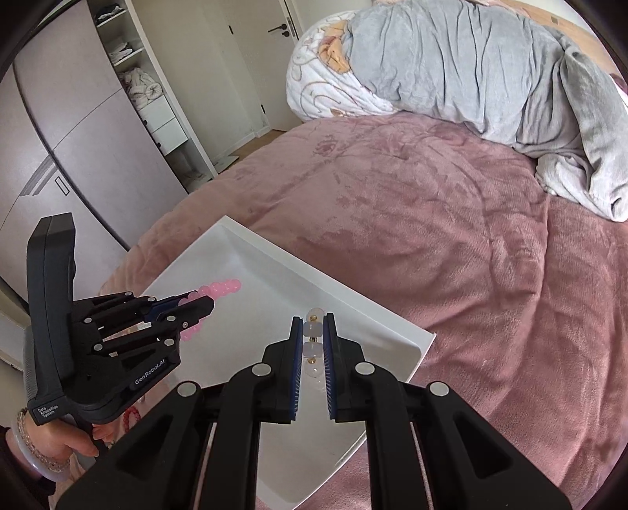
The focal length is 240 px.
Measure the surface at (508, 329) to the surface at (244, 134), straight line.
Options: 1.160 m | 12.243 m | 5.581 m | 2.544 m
2.544 m
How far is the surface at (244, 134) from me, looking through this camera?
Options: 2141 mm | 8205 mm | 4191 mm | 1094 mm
2141 mm
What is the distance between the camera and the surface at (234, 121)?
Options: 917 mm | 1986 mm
1986 mm
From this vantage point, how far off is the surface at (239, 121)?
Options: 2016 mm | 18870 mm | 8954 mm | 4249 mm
2016 mm
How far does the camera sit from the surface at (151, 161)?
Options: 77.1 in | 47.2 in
47.2 in
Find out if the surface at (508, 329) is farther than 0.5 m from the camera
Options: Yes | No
No
